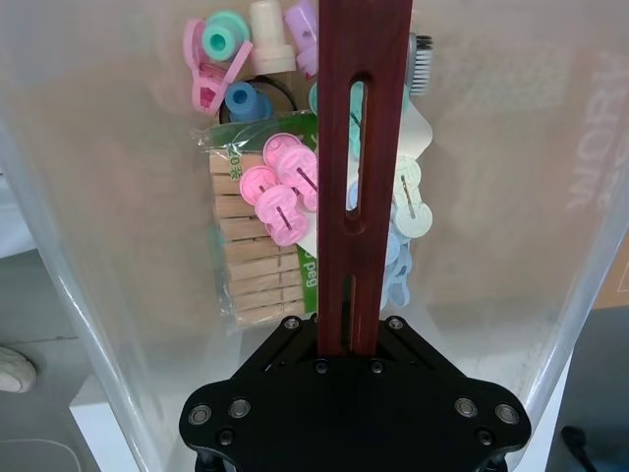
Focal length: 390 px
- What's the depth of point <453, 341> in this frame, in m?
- In this image, the depth of point <453, 341> is roughly 0.409 meters.
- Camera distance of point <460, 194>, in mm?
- In camera coordinates, point <460, 194> has a depth of 342 millimeters.
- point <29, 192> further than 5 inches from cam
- Yes.
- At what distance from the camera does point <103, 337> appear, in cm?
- The distance between the lens and point <103, 337> is 37.2 centimeters.
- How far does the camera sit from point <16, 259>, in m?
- The camera is separated from point <16, 259> by 0.916 meters.
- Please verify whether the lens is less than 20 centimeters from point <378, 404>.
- Yes.
